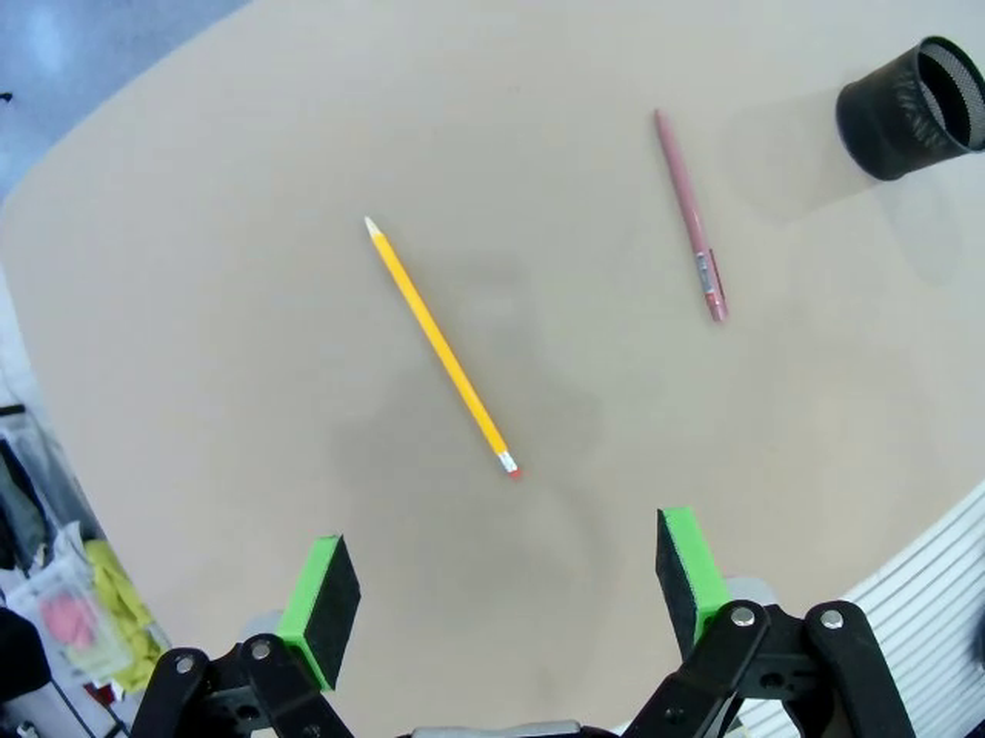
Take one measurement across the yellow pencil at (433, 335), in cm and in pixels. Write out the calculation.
Physical size ≈ 18.5 cm
Endpoints: (366, 219), (516, 477)
Size in pixels = √((516 - 366)² + (477 - 219)²) = 298 px
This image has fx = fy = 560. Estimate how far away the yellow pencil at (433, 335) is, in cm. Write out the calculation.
Depth = focal length · physical size / size in pixels = 560 · 18.5 / 298 = 34.8 cm
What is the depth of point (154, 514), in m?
0.34
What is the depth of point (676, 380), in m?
0.34
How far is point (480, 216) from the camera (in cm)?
33.4
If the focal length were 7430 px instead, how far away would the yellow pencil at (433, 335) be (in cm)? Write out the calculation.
Depth = focal length · physical size / size in pixels = 7430 · 18.5 / 298 = 461.3 cm
